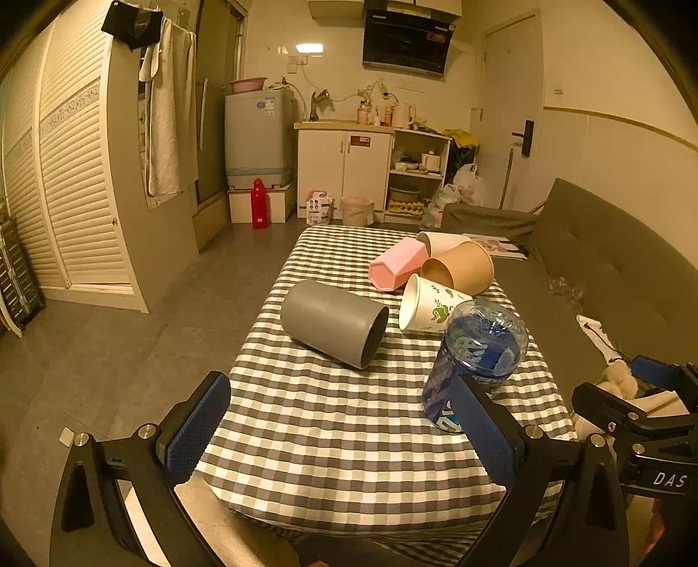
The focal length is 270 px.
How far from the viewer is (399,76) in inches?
67.85

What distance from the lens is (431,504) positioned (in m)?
0.156

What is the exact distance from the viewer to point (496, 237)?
119.4cm

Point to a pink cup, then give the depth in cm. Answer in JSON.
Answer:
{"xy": [397, 264], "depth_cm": 38.3}

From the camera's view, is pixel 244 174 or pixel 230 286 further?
pixel 244 174

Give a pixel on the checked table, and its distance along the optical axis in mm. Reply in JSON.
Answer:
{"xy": [327, 415], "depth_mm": 230}

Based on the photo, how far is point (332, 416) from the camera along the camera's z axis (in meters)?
0.229

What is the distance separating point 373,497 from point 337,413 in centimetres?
8.7

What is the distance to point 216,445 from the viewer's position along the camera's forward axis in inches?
7.53

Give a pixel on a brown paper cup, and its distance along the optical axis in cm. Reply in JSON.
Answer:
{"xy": [460, 268], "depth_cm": 34.2}

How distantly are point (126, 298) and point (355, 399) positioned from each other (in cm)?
132.7

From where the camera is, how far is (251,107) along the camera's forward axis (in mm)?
1512

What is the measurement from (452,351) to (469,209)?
4.072 ft

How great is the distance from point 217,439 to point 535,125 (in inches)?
78.70

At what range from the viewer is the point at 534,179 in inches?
47.26

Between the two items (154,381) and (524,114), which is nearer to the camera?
(154,381)

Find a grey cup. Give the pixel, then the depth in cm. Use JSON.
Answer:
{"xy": [334, 323], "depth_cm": 25.4}

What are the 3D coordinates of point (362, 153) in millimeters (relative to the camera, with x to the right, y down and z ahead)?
(185, -1103, 1831)

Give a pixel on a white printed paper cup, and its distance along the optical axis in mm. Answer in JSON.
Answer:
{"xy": [430, 305], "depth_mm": 290}

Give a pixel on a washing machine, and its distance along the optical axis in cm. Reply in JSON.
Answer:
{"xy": [258, 131], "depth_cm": 162.5}

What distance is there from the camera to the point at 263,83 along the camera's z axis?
155.1cm

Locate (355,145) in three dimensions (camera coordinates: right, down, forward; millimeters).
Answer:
(128, -1156, 1799)
